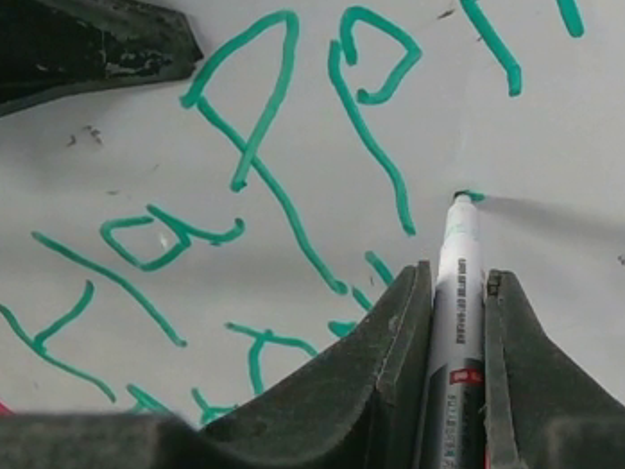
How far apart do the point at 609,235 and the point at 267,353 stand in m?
0.11

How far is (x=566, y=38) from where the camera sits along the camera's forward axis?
6.42 inches

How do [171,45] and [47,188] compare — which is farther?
[47,188]

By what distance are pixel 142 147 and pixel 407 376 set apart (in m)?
0.12

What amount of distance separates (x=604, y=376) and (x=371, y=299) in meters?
0.07

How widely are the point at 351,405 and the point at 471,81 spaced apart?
0.358ft

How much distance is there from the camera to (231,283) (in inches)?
8.95

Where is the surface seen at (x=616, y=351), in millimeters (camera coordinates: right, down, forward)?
(87, 34, 212)

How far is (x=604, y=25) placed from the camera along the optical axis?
0.16m

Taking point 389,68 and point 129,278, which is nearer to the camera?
point 389,68

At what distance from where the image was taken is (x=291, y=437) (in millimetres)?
75

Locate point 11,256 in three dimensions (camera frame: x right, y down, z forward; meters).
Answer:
(-0.081, 0.006, 0.239)

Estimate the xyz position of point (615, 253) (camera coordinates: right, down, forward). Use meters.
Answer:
(0.079, 0.005, 0.193)

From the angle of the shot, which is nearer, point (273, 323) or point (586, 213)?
point (586, 213)

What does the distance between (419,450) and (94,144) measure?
0.447 feet

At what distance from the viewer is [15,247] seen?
23.6 centimetres

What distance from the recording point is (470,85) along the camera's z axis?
175 mm

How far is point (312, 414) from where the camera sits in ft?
0.28

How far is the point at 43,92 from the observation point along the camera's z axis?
0.618 feet

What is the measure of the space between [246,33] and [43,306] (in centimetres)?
11.2

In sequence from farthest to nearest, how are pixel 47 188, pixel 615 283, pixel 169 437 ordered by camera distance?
1. pixel 47 188
2. pixel 615 283
3. pixel 169 437

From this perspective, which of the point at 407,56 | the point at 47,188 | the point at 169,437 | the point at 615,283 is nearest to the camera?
the point at 169,437

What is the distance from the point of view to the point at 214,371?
0.25 m
